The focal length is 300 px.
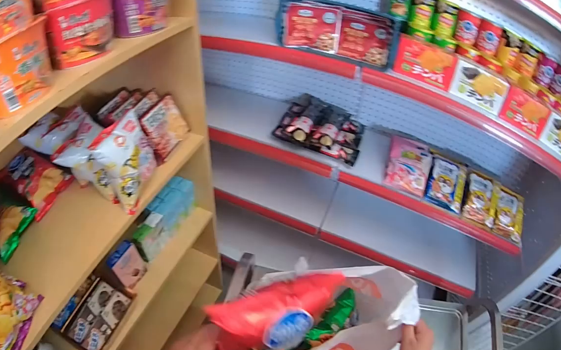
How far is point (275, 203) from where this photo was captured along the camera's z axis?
1236 millimetres

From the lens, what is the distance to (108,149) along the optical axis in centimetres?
48.0

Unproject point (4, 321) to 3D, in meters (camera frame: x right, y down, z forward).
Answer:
(-0.431, 0.228, 0.283)

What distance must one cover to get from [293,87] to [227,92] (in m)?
0.326

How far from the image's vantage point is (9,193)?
1.519 ft

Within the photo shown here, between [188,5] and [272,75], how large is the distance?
62.8 centimetres

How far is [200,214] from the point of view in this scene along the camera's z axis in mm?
960

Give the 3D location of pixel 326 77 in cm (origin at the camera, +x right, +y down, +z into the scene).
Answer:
(17.1, -35.1, 105.1)

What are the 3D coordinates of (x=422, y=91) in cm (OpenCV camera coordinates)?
(35.9, -21.1, 67.9)

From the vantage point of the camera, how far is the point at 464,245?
41.74 inches

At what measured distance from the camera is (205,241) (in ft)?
3.423

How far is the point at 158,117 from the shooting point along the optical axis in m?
0.648

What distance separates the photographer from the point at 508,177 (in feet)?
3.081

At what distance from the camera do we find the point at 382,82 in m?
0.681

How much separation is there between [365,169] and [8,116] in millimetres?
863
